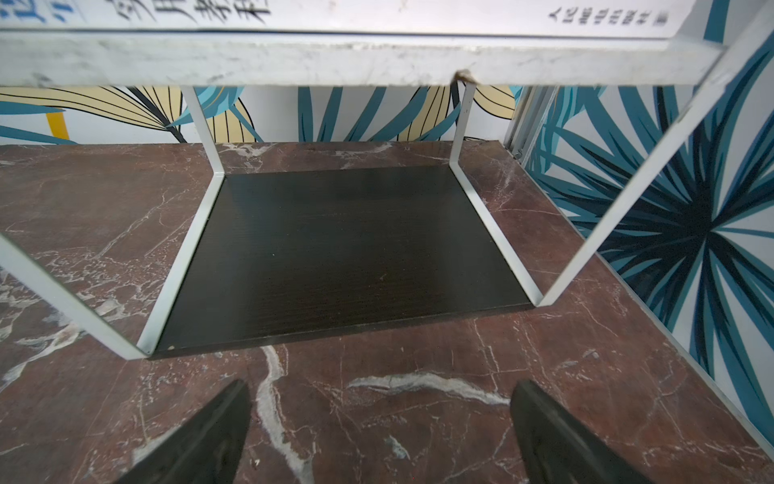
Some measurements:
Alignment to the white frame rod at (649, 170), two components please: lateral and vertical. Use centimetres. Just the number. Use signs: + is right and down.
(+13.3, -5.5)

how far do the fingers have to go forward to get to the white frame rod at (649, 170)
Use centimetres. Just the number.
7.3

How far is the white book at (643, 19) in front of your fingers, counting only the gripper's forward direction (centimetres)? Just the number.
6.5

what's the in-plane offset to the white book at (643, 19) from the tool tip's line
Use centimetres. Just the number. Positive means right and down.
(+9.9, -11.1)

